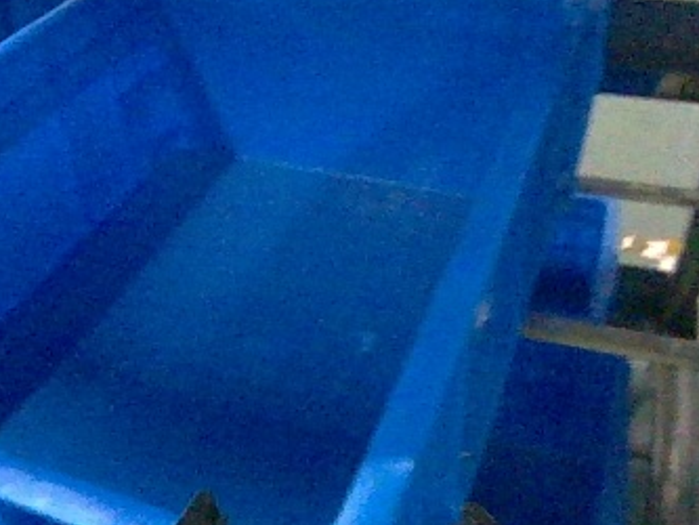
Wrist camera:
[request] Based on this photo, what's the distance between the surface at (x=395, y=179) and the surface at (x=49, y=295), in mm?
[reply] 273 mm.
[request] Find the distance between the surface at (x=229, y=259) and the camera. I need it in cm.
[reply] 59.4 cm.
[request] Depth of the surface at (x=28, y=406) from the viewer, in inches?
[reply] 19.0 in.
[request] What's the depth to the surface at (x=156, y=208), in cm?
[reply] 63.8 cm.
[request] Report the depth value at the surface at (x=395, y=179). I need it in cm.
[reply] 65.6 cm.
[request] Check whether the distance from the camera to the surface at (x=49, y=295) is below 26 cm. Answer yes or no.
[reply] No.
